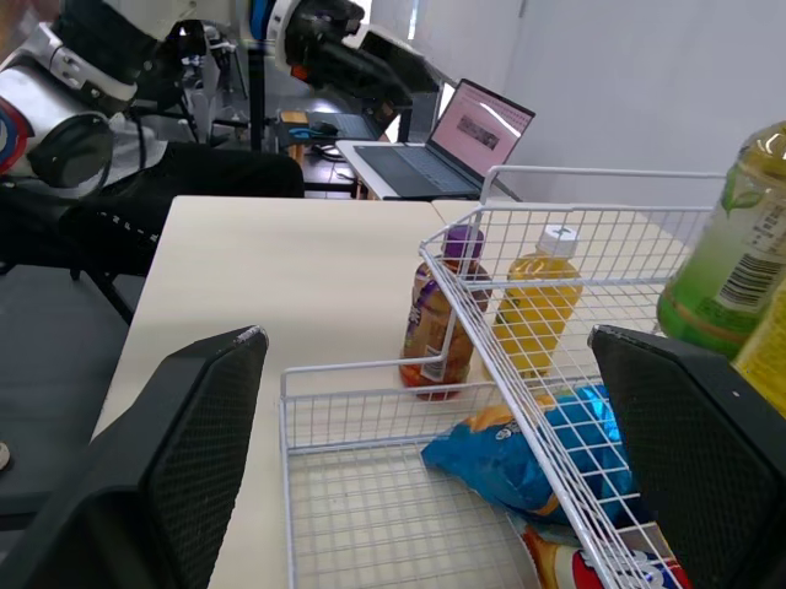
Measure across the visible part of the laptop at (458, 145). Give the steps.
True span ≈ 34.4 cm
Endpoints: (393, 187), (520, 106)
Span in the image = √((520 − 393)² + (187 − 106)²) = 151 px
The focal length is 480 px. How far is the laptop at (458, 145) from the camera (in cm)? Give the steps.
Depth = focal length × true span ÷ span in the image = 480 × 34.4 ÷ 151 = 109.4 cm
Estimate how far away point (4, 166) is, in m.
0.312
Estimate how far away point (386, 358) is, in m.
0.444
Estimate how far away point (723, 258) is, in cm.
24.2
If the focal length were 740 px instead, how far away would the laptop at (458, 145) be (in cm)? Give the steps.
Depth = focal length × true span ÷ span in the image = 740 × 34.4 ÷ 151 = 168.6 cm
